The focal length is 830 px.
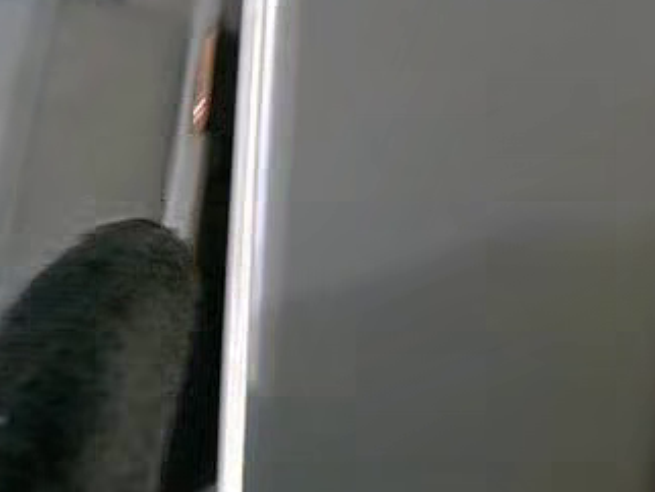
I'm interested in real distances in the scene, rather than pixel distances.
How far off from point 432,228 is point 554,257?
11 mm

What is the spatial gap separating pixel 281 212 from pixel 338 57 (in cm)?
1.4

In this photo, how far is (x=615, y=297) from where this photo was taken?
70 mm

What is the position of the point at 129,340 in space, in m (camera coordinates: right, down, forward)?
(-0.017, 0.008, 0.075)

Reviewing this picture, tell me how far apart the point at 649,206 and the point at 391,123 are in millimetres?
23

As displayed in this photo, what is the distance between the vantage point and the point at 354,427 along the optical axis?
7.4cm

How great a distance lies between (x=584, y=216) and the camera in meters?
0.068

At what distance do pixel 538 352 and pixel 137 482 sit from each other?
0.035m

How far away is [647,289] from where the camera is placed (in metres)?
0.070

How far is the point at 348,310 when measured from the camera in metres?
0.072

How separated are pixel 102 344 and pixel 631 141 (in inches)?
1.87

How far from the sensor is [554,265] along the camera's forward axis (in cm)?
6.9

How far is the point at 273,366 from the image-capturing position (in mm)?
73

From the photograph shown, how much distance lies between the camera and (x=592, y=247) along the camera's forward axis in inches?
2.71

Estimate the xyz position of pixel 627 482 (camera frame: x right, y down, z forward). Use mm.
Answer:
(26, 21, 74)

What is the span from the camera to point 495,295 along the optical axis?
0.230ft

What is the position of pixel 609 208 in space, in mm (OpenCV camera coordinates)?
(23, -3, 68)
